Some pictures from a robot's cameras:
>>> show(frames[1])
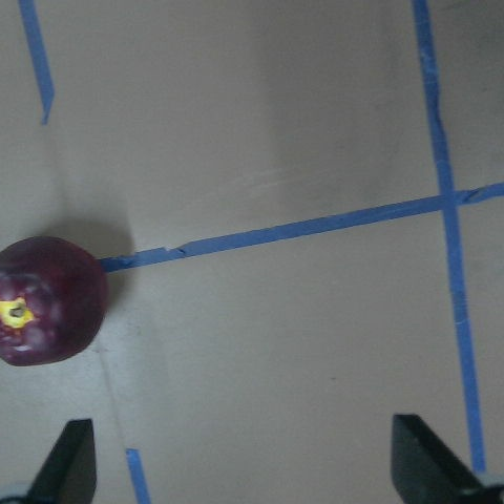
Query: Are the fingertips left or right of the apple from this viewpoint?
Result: right
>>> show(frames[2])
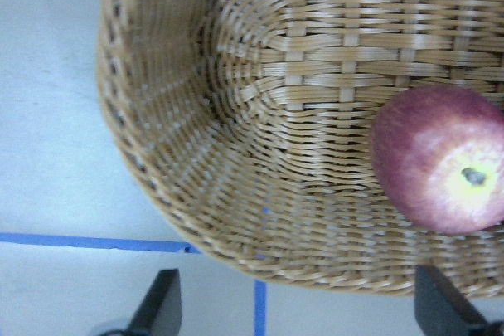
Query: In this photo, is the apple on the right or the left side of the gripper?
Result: right
